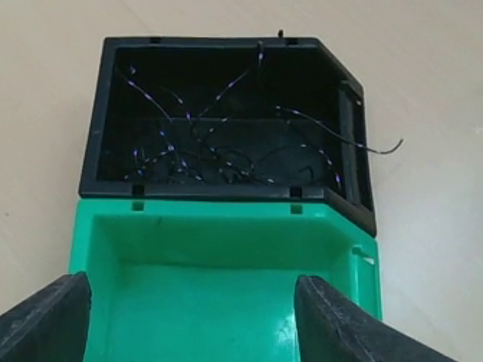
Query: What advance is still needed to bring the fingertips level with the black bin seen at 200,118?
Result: Approximately 0.240m.
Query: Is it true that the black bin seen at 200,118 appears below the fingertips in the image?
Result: No.
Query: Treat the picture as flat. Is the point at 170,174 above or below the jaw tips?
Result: Above.
